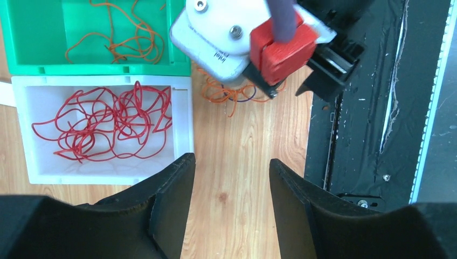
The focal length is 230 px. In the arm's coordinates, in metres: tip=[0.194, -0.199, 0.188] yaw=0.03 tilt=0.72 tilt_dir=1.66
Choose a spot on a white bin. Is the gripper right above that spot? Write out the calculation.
White bin: pixel (42, 91)
Spot straight below the gripper: (239, 125)
Offset right in the picture ≈ -0.223 m
Offset up in the picture ≈ 0.043 m
Picture right, in the arm's axes = (cos(yaw), sin(yaw)) = (cos(0.03), sin(0.03)) = (1.000, 0.030)
Picture up, in the arm's axes = (-sin(yaw), cos(yaw)) = (-0.030, 1.000)
Move = offset right × picture right + offset up × picture up = -0.223 × (1.000, 0.030) + 0.043 × (-0.030, 1.000) = (-0.224, 0.036) m
Target = tip + move = (0.194, -0.199) + (-0.224, 0.036) = (-0.030, -0.163) m
Length of the move = √((-0.224)² + 0.036²) = 0.227 m
Lined up (within 0.02 m)? 0.227 ≥ 0.02, so no
